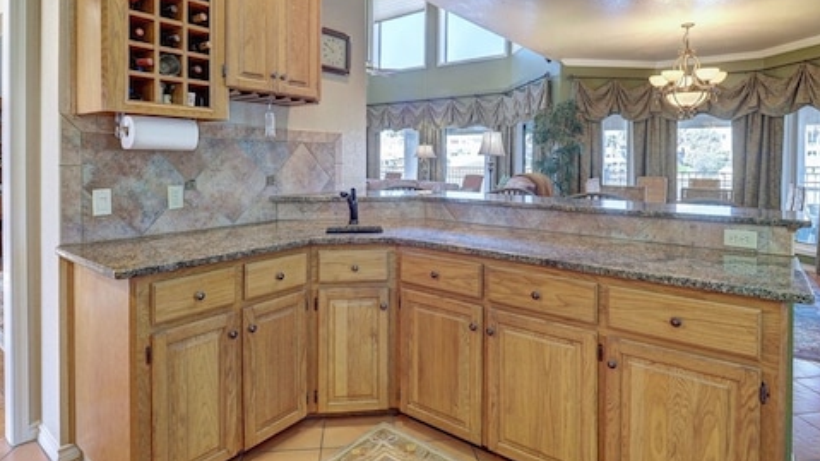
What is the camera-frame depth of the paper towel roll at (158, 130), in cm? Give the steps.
Edges: (116, 131), (199, 138)
Actual span across the view: about 34.8 cm
Span in pixels = sqrt((199 - 116)^2 + (138 - 131)^2) = 83 px
Focal length: about 480 px
Distance = focal length * actual span / span in pixels = 480 * 34.8 / 83 = 201.3 cm
